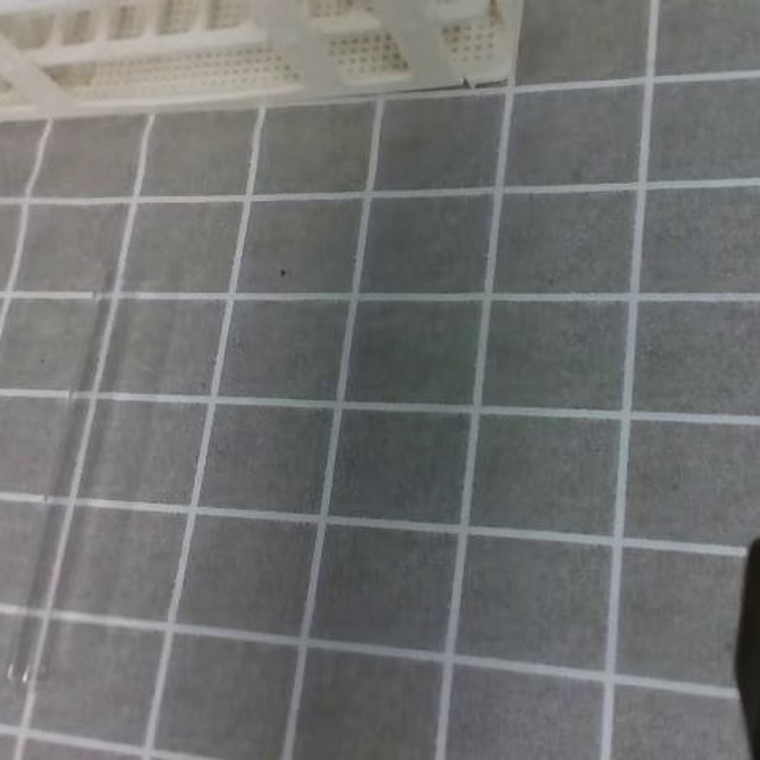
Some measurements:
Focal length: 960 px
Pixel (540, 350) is 0.0 in above the table.
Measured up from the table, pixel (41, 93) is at 0.7 in.
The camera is 11.4 in above the table.
